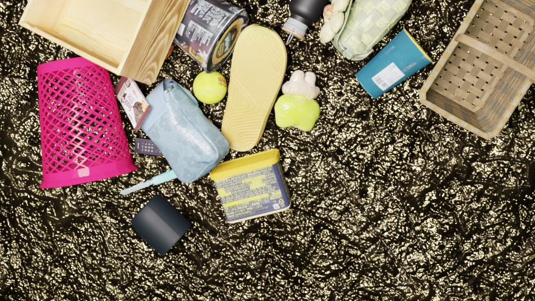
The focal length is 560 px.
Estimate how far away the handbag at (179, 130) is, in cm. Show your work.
Edge pixels: (150, 91), (211, 170)
True span ≈ 18.9 cm
Apparent span = √((211 − 150)² + (170 − 91)²) = 100 px
Depth = focal length × true span ÷ apparent span = 560 × 18.9 ÷ 100 = 105.8 cm
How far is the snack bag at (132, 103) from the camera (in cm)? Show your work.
Edge pixels: (120, 78), (143, 120)
True span ≈ 9.2 cm
Apparent span = √((143 − 120)² + (120 − 78)²) = 48 px
Depth = focal length × true span ÷ apparent span = 560 × 9.2 ÷ 48 = 107.3 cm
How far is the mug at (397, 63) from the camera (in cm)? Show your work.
Edge pixels: (364, 90), (419, 44)
True span ≈ 12.8 cm
Apparent span = √((419 − 364)² + (90 − 44)²) = 72 px
Depth = focal length × true span ÷ apparent span = 560 × 12.8 ÷ 72 = 99.6 cm
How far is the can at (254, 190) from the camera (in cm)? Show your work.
Edge pixels: (218, 196), (285, 179)
True span ≈ 13.4 cm
Apparent span = √((285 − 218)² + (196 − 179)²) = 69 px
Depth = focal length × true span ÷ apparent span = 560 × 13.4 ÷ 69 = 108.8 cm
